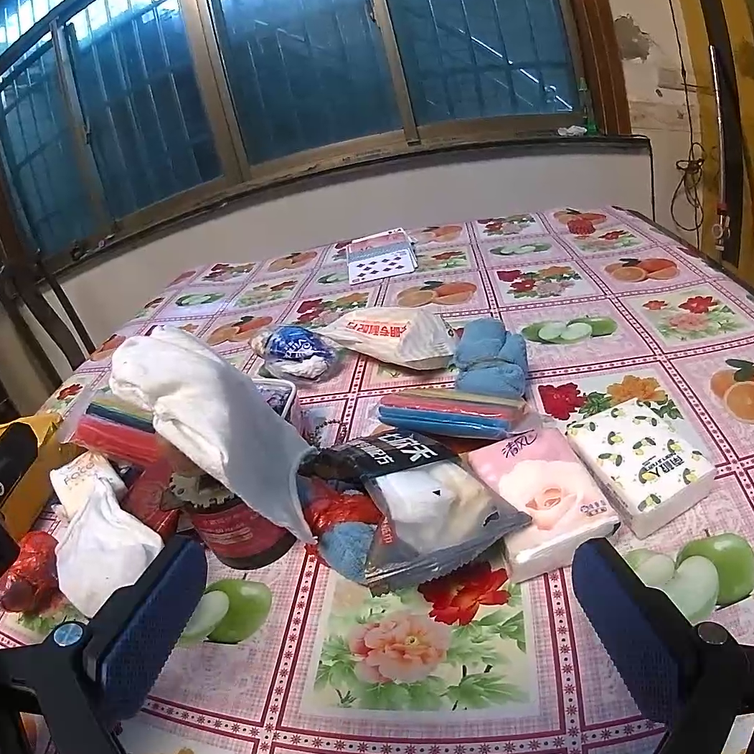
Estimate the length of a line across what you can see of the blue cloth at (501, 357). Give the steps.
Actual size ≈ 4.9 cm
Endpoints: (455, 352), (527, 360)
Size in the image = √((527 - 455)² + (360 - 352)²) = 72 px
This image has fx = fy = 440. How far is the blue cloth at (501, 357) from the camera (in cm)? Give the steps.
Distance from the camera = focal length × actual size / size in the image = 440 × 4.9 / 72 = 29.9 cm
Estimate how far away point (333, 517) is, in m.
0.208
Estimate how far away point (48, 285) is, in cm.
129.0
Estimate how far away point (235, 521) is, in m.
0.205
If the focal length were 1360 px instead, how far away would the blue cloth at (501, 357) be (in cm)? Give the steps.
Distance from the camera = focal length × actual size / size in the image = 1360 × 4.9 / 72 = 92.6 cm
